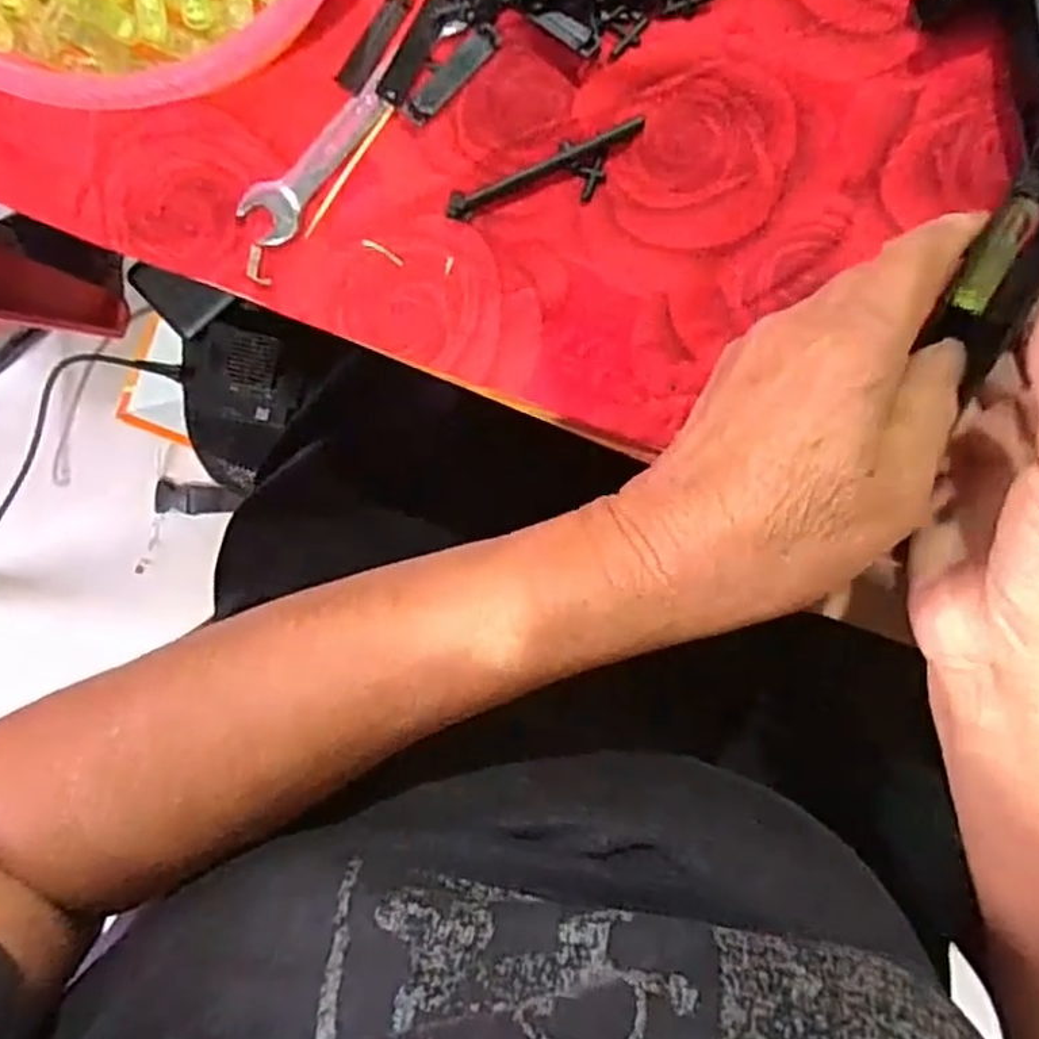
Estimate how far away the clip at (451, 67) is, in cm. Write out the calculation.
Edges: (495, 28), (411, 118)
Actual span ≈ 4.6 cm
Span in pixels = √((495 − 411)² + (118 − 28)²) = 123 px
Focal length ≈ 840 px
Distance = focal length × actual span / span in pixels = 840 × 4.6 / 123 = 31.4 cm
